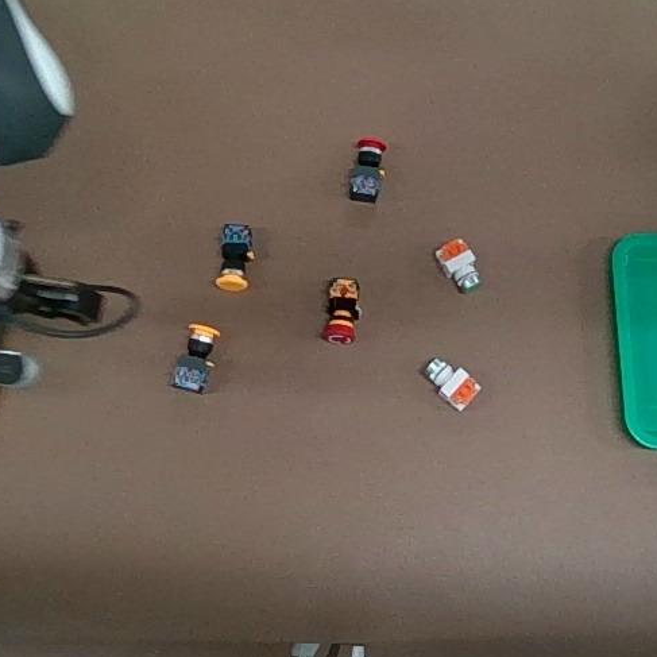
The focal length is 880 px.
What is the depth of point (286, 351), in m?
1.074
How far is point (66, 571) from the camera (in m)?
0.992
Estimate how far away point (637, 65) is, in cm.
119.9
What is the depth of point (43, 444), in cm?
103.6
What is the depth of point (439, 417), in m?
1.046
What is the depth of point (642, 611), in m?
0.979
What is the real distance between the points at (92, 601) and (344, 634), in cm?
28.4
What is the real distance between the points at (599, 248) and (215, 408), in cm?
51.9
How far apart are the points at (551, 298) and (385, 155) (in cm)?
27.9
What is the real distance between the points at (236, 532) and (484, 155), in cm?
56.5
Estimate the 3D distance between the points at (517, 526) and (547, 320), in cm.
25.0
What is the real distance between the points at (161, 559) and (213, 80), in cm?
61.7
